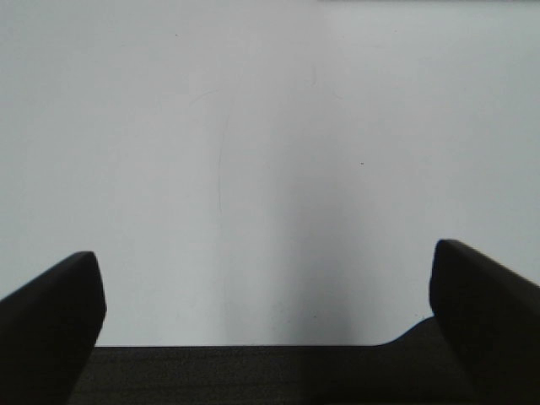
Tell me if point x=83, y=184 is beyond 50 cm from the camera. nope
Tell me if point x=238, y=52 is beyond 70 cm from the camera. nope
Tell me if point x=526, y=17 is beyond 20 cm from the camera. yep
